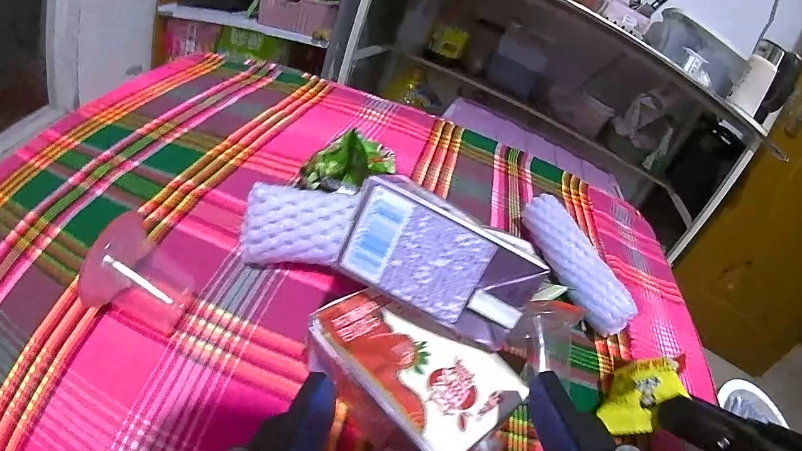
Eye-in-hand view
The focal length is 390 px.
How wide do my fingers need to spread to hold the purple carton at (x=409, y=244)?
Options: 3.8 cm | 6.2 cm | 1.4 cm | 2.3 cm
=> 3.8 cm
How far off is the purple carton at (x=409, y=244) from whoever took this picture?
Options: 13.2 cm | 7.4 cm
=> 13.2 cm
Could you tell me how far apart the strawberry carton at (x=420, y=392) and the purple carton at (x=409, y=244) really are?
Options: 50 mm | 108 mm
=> 50 mm
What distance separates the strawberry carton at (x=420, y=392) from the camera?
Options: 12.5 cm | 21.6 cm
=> 12.5 cm
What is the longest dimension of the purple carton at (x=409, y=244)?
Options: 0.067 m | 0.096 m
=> 0.067 m
